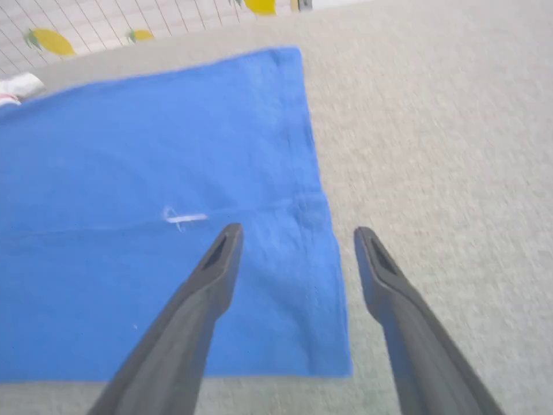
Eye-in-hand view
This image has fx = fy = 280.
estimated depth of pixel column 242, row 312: 145 millimeters
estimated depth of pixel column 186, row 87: 240 millimeters
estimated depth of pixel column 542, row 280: 135 millimeters
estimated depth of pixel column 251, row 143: 199 millimeters
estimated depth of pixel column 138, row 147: 213 millimeters
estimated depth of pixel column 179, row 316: 70 millimeters
